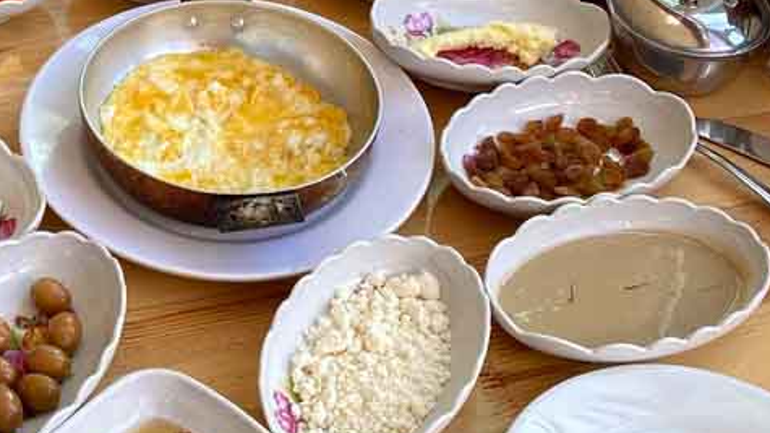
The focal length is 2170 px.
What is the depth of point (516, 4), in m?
1.265
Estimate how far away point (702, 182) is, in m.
1.169
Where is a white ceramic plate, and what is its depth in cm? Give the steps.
Pixel: (185, 244)
Edges: (26, 159), (422, 192)
Size in the image = √((422 - 26)² + (192 - 159)²) = 397 px
True size ≈ 20.8 cm
Depth = focal length × true size / size in the image = 2170 × 20.8 / 397 = 113.7 cm
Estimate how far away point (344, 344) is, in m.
1.058
